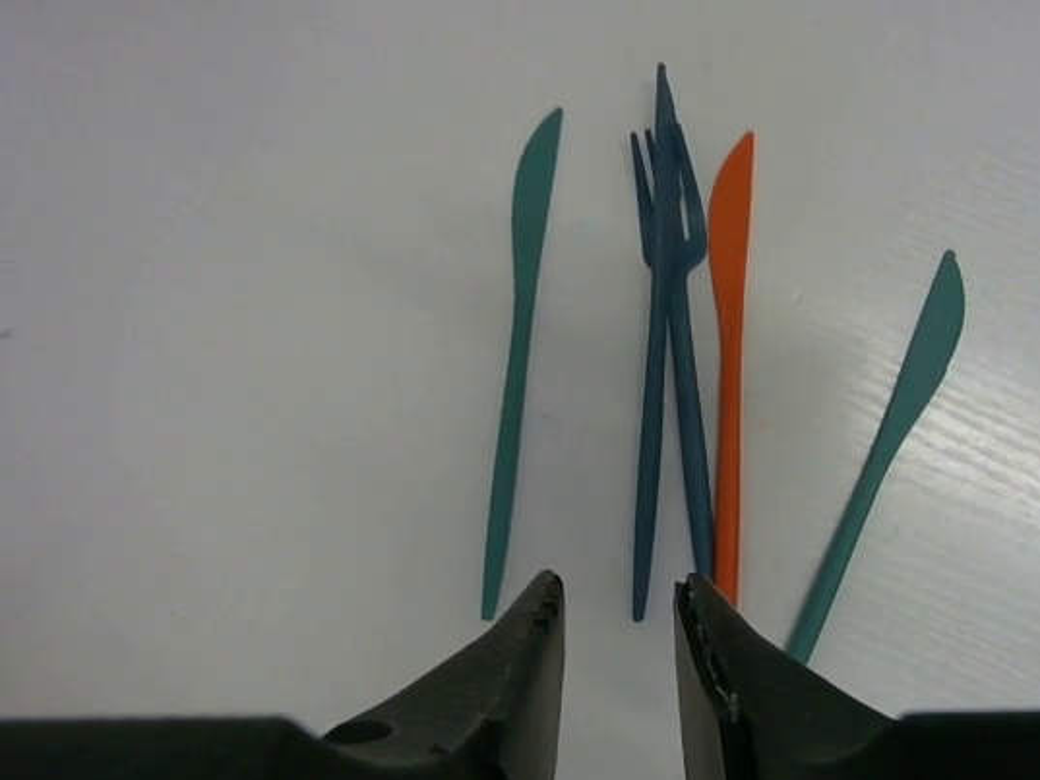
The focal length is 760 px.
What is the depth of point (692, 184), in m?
0.259
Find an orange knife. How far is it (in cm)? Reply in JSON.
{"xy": [729, 330], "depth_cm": 26.3}
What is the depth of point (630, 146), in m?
0.265
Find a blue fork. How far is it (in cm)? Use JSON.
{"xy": [651, 388], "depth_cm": 26.9}
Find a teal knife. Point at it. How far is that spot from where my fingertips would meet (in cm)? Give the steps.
Where the fingertips would meet: pixel (619, 589), depth ≈ 14.9 cm
Teal knife: pixel (514, 368), depth ≈ 28.2 cm
Forward = object depth - fingertip depth = 28.2 - 14.9 = 13.3 cm
Right of the fingertips ≈ -4.0 cm
Down from the fingertips ≈ -6.1 cm
Total distance = sqrt(forward^2 + right^2 + down^2) = sqrt(13.3^2 + (-4.0)^2 + (-6.1)^2) = 15.2 cm
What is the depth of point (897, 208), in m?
0.248
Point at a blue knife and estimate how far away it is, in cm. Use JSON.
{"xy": [651, 426], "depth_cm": 27.0}
